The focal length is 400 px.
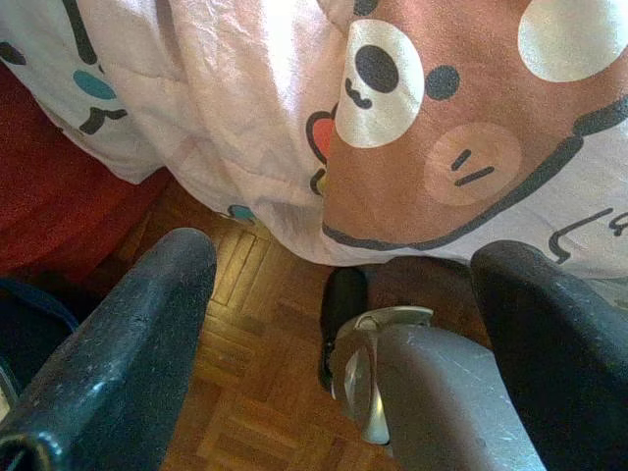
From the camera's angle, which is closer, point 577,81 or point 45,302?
point 577,81

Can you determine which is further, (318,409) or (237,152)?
(318,409)

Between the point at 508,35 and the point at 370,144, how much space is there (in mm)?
71

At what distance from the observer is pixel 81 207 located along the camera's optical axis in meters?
0.468

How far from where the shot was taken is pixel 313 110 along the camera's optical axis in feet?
0.653

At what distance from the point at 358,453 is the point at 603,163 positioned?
632 mm

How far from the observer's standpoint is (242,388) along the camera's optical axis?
65.3cm

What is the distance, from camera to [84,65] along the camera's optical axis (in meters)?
0.243

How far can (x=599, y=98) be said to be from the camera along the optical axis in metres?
0.152

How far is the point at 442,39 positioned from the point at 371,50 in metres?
0.030

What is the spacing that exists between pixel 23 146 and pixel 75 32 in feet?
0.653

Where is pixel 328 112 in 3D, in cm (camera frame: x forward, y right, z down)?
(19.9, 0.6, -6.2)

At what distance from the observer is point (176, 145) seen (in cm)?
26.6

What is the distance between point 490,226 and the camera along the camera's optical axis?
0.695ft

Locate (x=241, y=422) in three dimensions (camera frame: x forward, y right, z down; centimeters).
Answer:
(65.5, -12.4, 31.4)

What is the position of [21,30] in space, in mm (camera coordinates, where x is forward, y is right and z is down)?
(236, -178, -123)

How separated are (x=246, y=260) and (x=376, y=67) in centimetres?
50.9

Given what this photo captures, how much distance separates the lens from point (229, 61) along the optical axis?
0.193 metres

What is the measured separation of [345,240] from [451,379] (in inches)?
3.76

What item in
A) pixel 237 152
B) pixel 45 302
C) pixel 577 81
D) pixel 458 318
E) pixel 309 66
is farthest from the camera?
pixel 458 318

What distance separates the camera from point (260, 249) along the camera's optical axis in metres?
0.648

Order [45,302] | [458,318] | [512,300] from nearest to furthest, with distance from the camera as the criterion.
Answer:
[512,300] < [45,302] < [458,318]

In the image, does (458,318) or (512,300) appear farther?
(458,318)
